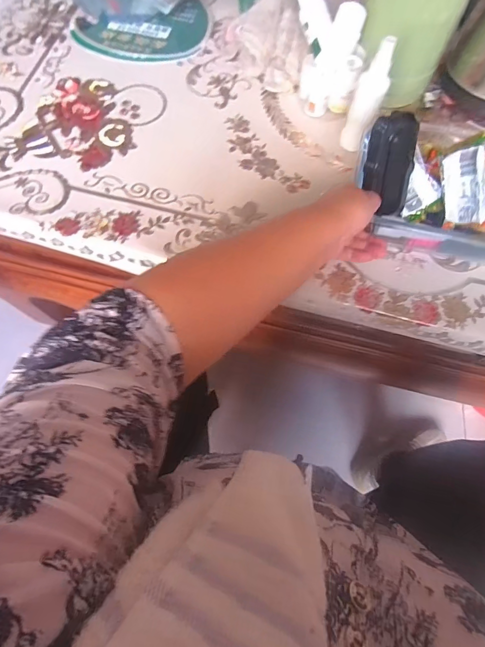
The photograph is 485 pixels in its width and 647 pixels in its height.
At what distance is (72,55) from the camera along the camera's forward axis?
1.883ft

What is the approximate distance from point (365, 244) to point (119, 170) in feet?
1.14

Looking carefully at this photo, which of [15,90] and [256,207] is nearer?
[256,207]

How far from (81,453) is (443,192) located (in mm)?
442

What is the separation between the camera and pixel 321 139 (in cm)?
52.6

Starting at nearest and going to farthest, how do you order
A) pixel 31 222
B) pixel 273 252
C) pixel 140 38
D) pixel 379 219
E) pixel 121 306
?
pixel 121 306
pixel 273 252
pixel 379 219
pixel 31 222
pixel 140 38

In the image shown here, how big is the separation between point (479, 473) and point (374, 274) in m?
0.30

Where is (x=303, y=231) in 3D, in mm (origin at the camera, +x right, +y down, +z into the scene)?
(57, -86, 335)

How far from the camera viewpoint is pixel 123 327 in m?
0.24

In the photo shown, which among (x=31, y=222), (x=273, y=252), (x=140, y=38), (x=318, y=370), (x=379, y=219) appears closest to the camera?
(x=273, y=252)

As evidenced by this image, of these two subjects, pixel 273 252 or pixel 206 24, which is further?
pixel 206 24

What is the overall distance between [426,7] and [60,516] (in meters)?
0.62

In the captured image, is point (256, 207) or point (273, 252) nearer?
point (273, 252)

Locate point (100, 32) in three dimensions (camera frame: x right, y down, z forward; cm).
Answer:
(-23.4, -48.0, 59.1)

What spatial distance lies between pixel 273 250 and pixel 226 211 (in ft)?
0.59

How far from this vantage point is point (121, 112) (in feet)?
1.76

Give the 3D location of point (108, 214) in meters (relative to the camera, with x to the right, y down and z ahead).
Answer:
(-0.178, -0.145, 0.475)

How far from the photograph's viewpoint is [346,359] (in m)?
0.89

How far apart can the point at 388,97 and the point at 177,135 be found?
1.042 feet

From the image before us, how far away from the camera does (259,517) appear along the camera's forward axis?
0.18 meters

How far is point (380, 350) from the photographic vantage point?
848 millimetres

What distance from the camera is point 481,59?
0.52 meters

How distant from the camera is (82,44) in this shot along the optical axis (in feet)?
1.90
